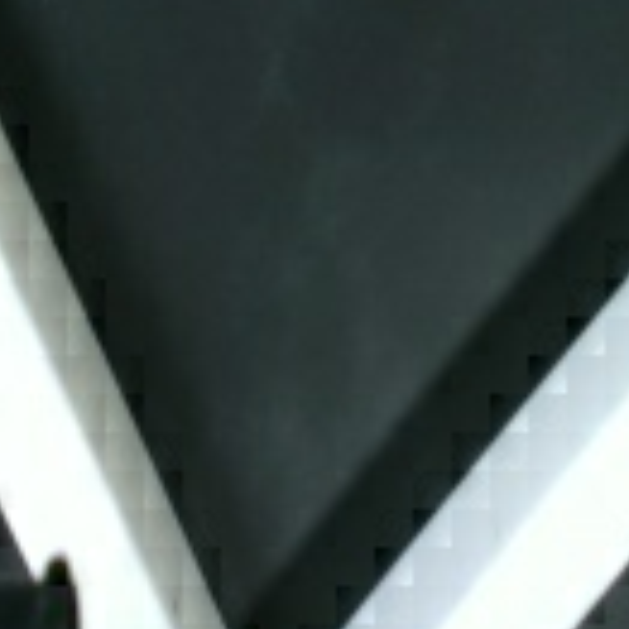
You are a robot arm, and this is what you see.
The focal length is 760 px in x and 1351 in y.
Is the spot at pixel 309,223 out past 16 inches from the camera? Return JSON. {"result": false}
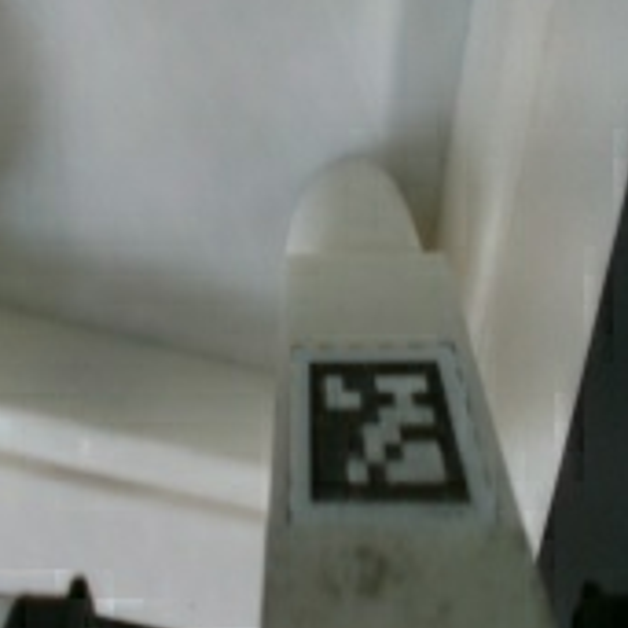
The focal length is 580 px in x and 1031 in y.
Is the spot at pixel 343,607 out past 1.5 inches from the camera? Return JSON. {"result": true}
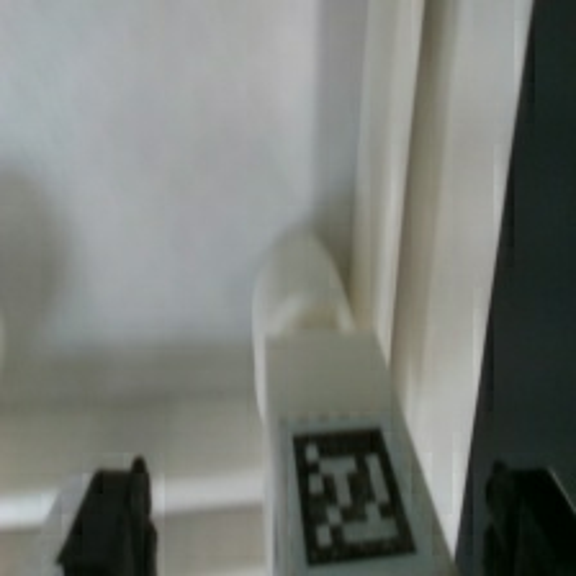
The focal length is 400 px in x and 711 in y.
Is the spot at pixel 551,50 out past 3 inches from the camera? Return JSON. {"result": true}
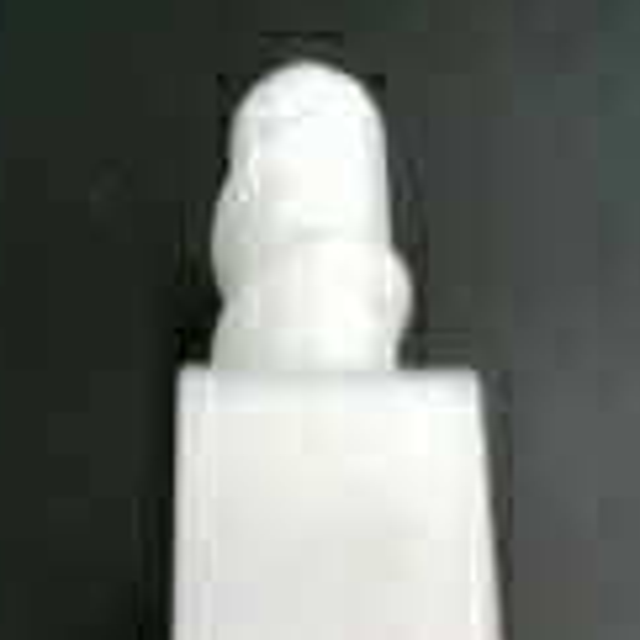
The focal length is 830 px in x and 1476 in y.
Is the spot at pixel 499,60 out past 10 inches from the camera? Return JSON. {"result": false}
